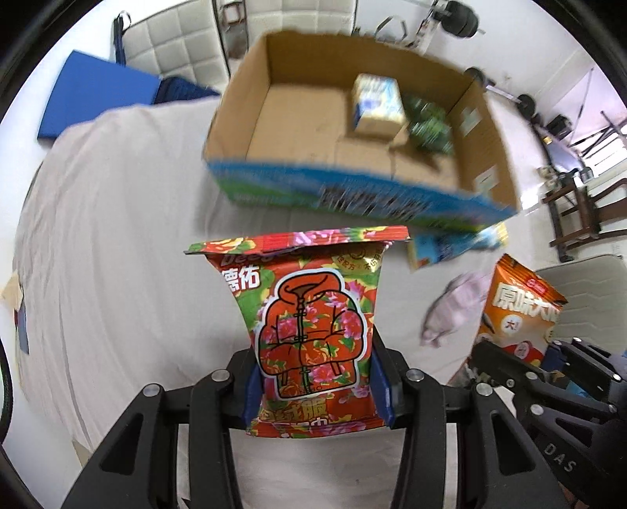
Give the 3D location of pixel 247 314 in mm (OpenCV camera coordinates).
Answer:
(-27, 20, 94)

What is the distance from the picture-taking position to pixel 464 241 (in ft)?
0.94

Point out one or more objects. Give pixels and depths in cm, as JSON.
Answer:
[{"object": "red flowery bag", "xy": [309, 313], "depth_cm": 9.4}, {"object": "small carton", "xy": [378, 104], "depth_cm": 26.7}, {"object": "white sheet", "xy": [117, 234], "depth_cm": 25.6}, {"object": "big cardboard box", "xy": [352, 129], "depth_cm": 30.7}]

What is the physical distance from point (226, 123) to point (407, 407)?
0.28m

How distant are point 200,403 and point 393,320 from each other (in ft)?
0.81

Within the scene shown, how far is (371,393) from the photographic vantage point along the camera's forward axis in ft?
0.32

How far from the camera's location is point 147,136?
28.7 cm

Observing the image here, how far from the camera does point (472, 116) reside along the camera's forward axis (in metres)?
0.24

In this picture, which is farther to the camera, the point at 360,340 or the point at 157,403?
the point at 360,340

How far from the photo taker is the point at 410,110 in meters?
0.29

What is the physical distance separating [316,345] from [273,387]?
2.8cm

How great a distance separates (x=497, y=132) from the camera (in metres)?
0.20

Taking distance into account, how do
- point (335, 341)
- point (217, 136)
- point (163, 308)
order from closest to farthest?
point (335, 341), point (217, 136), point (163, 308)

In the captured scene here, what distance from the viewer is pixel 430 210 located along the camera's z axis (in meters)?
0.24

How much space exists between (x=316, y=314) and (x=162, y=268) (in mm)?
251

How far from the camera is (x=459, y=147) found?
28.8 cm

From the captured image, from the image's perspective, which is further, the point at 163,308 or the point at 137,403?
the point at 163,308

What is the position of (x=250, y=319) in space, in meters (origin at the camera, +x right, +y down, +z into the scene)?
(-0.026, 0.022, 0.094)
